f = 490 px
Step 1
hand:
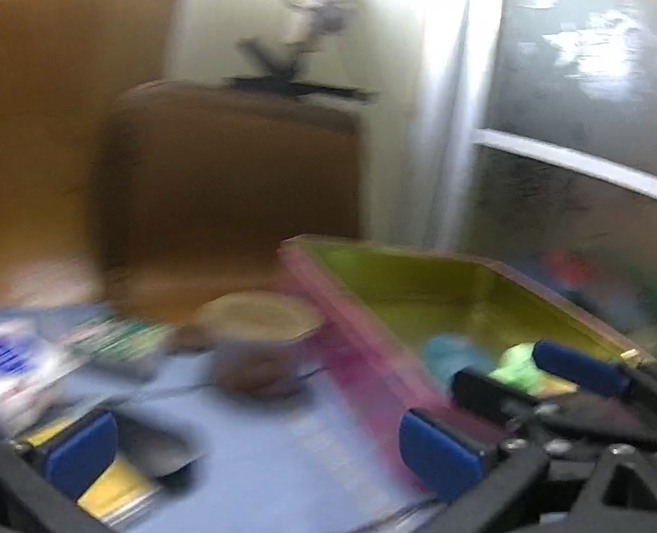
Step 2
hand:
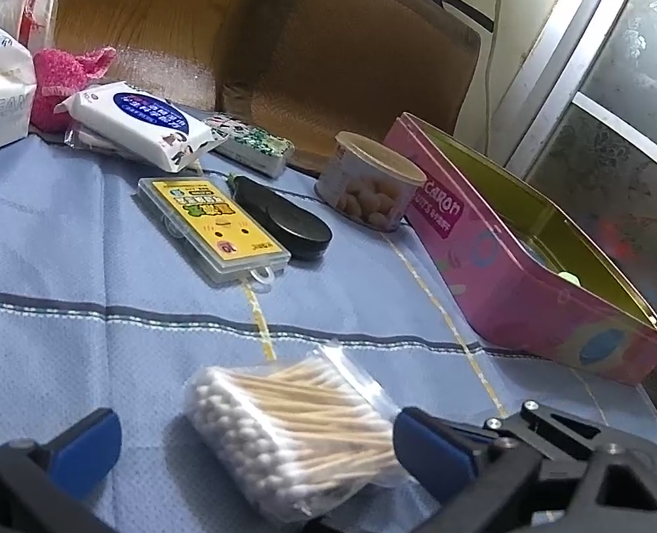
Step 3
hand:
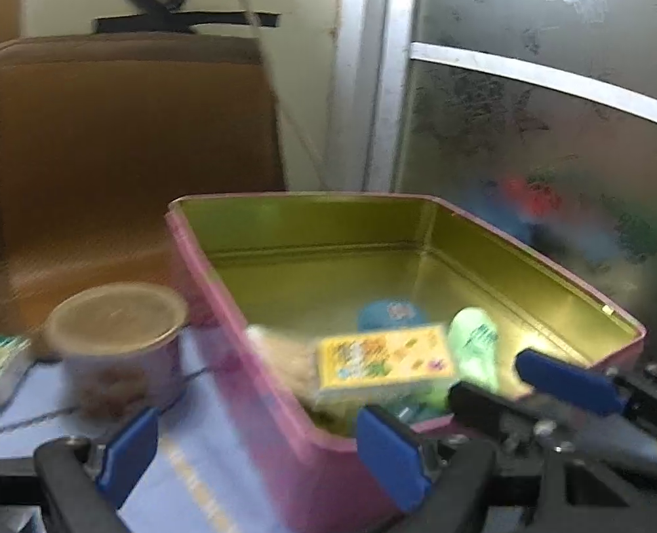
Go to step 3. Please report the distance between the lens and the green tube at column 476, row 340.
Around 376 millimetres.

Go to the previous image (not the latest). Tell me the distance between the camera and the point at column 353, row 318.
Around 292 millimetres.

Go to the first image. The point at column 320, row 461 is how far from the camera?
Around 308 millimetres.

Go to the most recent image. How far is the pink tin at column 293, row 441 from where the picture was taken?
Around 207 millimetres.

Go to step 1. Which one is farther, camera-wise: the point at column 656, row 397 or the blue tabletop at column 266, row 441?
The blue tabletop at column 266, row 441.

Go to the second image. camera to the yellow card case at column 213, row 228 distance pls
Around 276 millimetres.

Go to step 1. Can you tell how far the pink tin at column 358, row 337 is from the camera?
Around 367 millimetres.

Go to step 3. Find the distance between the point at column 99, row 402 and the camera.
Around 264 millimetres.

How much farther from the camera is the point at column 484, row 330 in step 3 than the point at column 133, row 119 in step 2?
78 millimetres.

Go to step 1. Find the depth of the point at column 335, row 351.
Around 402 millimetres.

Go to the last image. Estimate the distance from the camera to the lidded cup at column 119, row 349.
Around 257 millimetres.

